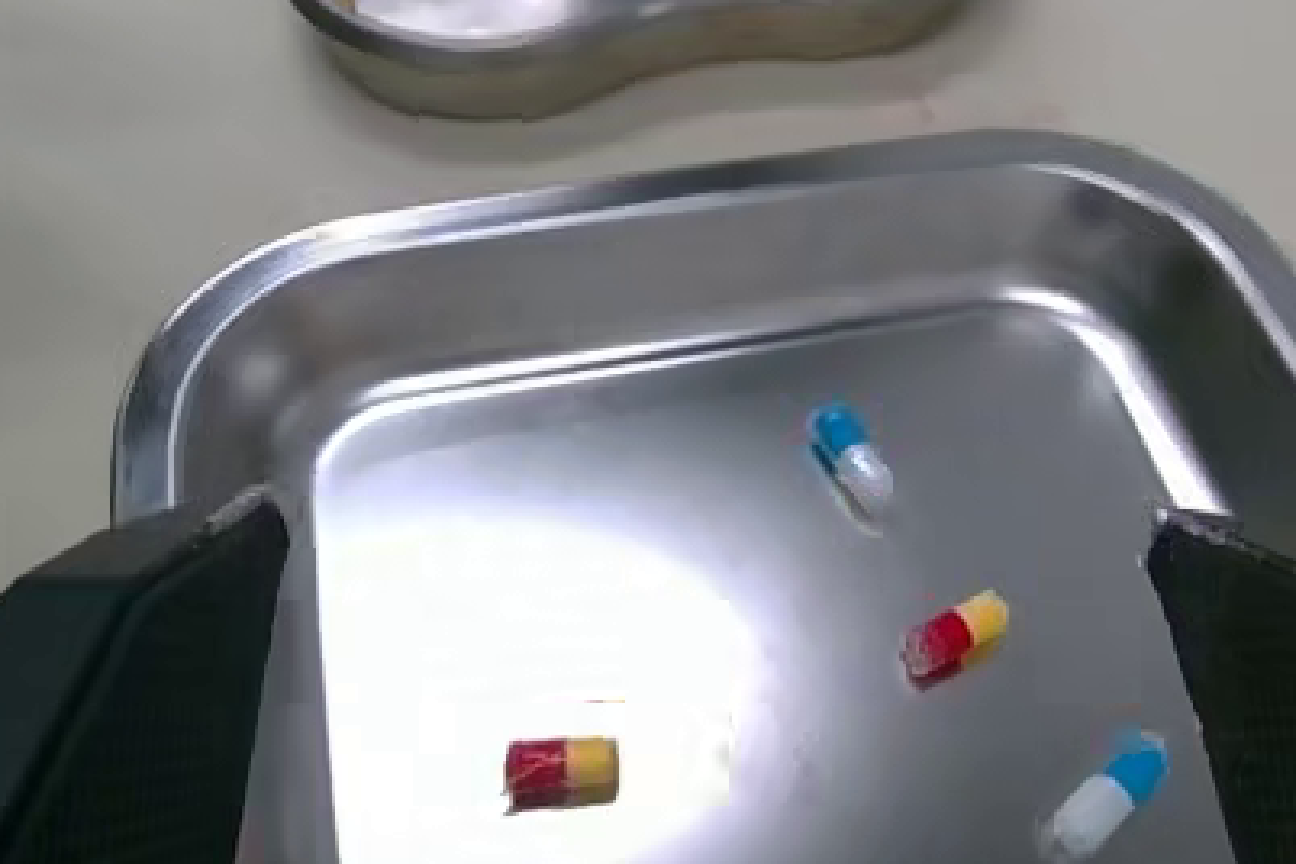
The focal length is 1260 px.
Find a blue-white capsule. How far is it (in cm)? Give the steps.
Location: (843, 446)
Edges: (822, 411), (881, 511)
Size in pixels = √((881 - 822)² + (511 - 411)²) = 116 px
Actual size ≈ 2.3 cm
Depth = focal length · actual size / size in pixels = 1260 · 2.3 / 116 = 25.0 cm
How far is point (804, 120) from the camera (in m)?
0.301
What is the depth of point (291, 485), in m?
0.234
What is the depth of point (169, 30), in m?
0.317
